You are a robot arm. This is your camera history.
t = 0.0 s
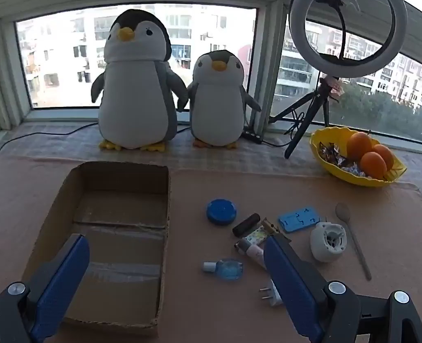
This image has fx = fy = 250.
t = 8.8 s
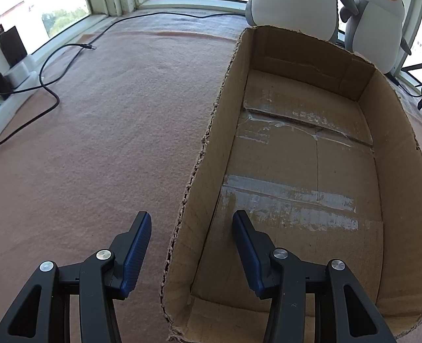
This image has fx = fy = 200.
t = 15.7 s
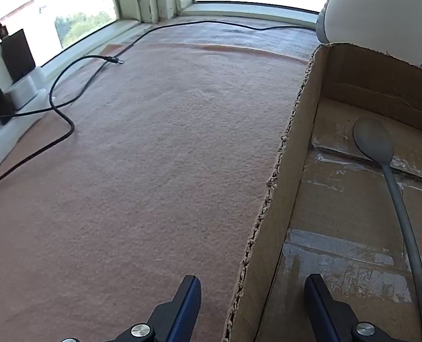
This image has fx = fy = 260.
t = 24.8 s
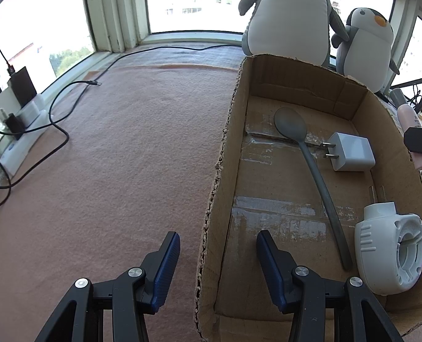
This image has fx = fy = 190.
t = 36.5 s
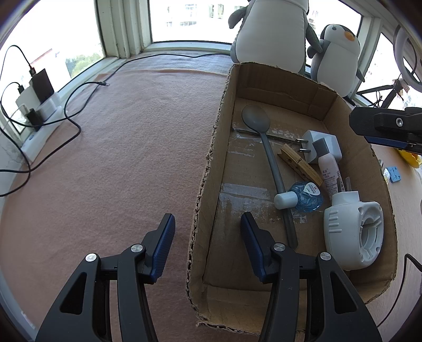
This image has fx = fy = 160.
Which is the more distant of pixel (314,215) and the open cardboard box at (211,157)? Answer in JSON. {"result": "pixel (314,215)"}
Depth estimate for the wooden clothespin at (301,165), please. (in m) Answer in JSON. {"result_m": 0.149}
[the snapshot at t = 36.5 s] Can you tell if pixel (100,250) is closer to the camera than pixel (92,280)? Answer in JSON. {"result": false}
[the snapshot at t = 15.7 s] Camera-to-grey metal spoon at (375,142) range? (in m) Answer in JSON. {"result_m": 0.172}
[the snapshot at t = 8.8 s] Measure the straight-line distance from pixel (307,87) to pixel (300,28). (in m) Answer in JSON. {"result_m": 0.150}
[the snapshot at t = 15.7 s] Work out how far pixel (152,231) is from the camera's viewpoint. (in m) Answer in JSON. {"result_m": 0.154}
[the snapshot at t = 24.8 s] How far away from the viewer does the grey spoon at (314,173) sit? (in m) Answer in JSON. {"result_m": 0.148}
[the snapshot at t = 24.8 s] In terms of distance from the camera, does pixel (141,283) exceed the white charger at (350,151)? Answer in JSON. {"result": false}
